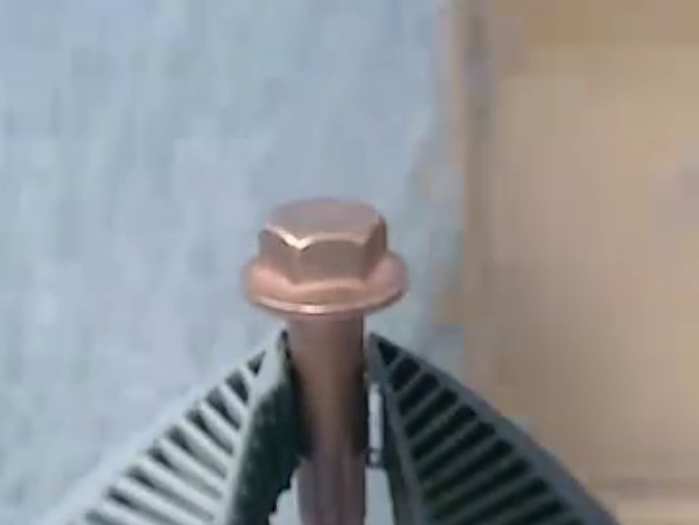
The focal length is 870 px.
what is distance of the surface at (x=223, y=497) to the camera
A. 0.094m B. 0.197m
A
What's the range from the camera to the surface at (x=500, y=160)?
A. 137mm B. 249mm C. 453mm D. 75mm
B
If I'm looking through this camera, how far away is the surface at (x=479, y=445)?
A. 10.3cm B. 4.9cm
A
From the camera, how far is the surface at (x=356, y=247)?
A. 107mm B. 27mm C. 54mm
A
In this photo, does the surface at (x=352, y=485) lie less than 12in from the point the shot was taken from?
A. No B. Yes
B
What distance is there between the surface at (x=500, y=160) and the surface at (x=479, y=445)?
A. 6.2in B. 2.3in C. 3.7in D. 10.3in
A
